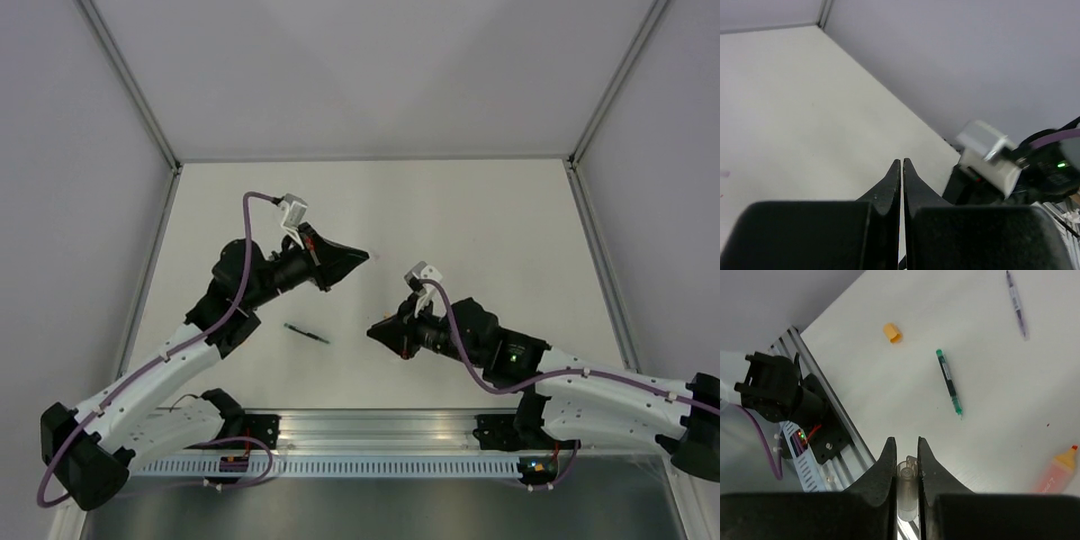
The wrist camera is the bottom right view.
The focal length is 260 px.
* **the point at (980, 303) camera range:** 42 cm
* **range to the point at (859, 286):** 61 cm
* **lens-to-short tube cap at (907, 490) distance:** 11 cm
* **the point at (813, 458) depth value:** 45 cm
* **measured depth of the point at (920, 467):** 10 cm
